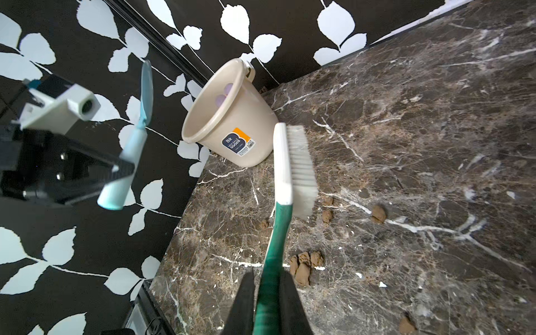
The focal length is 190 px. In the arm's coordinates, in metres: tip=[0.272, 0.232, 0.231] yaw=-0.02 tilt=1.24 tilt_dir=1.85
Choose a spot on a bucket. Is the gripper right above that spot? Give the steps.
Bucket: pixel (232, 125)
Spot straight below the gripper: (266, 279)
Gap right in the image ~ -0.149 m
Gap up in the image ~ 0.294 m
Image right, in the arm's axes = (cos(yaw), sin(yaw)) = (cos(-0.02), sin(-0.02)) = (1.000, -0.020)
Image up, in the arm's axes = (-sin(yaw), cos(yaw)) = (0.020, 1.000)
Move = gap right * image right + gap up * image up = -0.149 * (1.000, -0.020) + 0.294 * (0.020, 1.000) = (-0.143, 0.297) m
New position = tip + move = (0.272, 0.232) + (-0.143, 0.297) = (0.129, 0.529) m
Distance to move = sqrt((-0.143)**2 + 0.297**2) = 0.330 m
Lined up (within 0.02 m)? 0.330 >= 0.02, so no
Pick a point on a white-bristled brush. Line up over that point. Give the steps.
White-bristled brush: pixel (293, 162)
Spot straight below the gripper: (266, 279)
Gap right in the image ~ 0.016 m
Gap up in the image ~ 0.071 m
Image right, in the arm's axes = (cos(yaw), sin(yaw)) = (cos(-0.02), sin(-0.02)) = (1.000, -0.020)
Image up, in the arm's axes = (-sin(yaw), cos(yaw)) = (0.020, 1.000)
Move = gap right * image right + gap up * image up = 0.016 * (1.000, -0.020) + 0.071 * (0.020, 1.000) = (0.017, 0.071) m
New position = tip + move = (0.272, 0.232) + (0.017, 0.071) = (0.289, 0.303) m
Distance to move = sqrt(0.017**2 + 0.071**2) = 0.073 m
Already lined up (within 0.02 m)? 0.073 >= 0.02, so no
